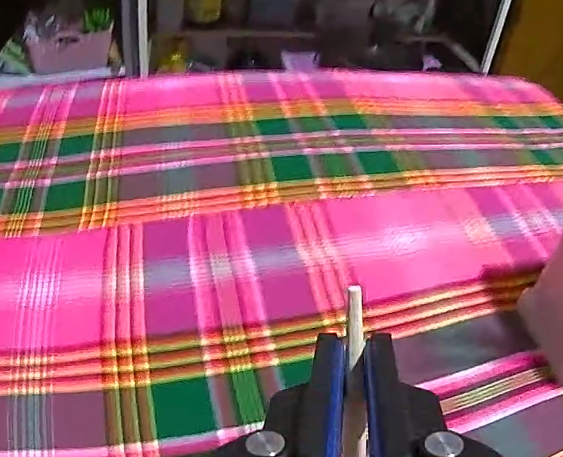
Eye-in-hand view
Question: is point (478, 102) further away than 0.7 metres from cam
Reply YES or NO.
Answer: NO

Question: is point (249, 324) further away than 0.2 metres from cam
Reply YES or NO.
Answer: YES

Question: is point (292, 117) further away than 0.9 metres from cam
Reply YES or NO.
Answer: NO

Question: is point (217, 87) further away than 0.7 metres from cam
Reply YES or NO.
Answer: NO

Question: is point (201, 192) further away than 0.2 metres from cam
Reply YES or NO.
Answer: YES

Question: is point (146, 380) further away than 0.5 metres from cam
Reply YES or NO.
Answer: NO

